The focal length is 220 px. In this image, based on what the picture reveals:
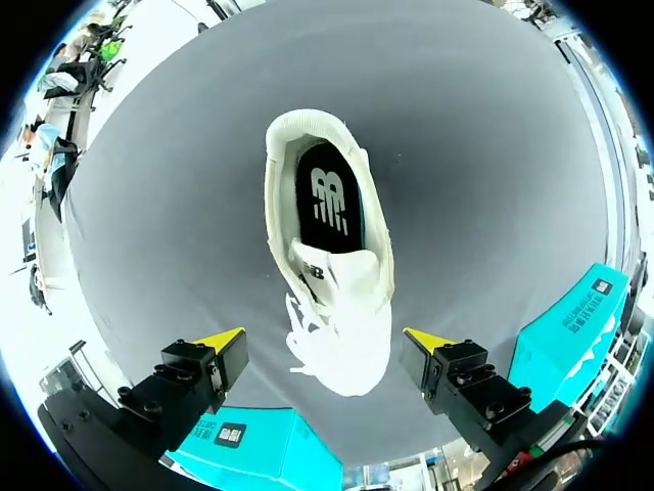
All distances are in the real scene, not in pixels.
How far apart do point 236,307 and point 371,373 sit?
0.179m

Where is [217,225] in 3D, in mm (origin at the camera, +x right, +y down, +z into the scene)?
(-128, -30, 232)

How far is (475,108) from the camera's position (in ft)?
0.582

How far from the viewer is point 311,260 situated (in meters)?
0.136

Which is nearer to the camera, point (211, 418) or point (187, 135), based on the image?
point (187, 135)

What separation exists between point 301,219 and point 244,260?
100 mm

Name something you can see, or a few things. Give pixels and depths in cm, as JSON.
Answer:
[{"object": "padded heel collar", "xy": [307, 126], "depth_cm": 10.9}, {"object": "black insole", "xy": [328, 194], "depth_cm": 17.6}, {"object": "tongue", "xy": [330, 274], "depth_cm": 13.0}]

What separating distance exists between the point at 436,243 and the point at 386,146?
0.389 feet

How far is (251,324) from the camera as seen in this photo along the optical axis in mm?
255

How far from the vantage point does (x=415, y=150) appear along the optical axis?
19.9 centimetres

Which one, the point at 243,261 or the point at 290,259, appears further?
the point at 243,261

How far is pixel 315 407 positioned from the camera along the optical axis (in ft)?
0.923

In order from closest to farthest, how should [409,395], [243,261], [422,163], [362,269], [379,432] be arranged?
1. [362,269]
2. [422,163]
3. [243,261]
4. [409,395]
5. [379,432]

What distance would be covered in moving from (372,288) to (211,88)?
308mm

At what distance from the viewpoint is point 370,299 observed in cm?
13.3

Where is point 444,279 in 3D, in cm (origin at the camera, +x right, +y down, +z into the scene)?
(13.9, 3.4, 22.5)

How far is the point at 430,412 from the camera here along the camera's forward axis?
0.274 meters

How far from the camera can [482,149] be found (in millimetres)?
189
